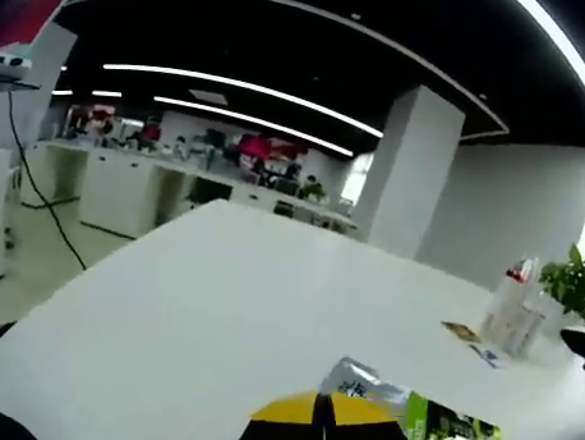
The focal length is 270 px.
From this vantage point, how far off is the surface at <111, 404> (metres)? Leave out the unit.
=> 0.09
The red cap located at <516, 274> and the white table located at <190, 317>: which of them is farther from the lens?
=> red cap
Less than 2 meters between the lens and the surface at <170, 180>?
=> no
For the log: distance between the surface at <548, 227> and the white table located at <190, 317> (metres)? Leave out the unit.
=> 3.07
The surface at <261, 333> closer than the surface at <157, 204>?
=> yes
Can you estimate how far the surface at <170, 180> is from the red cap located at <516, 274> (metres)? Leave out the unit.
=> 3.00
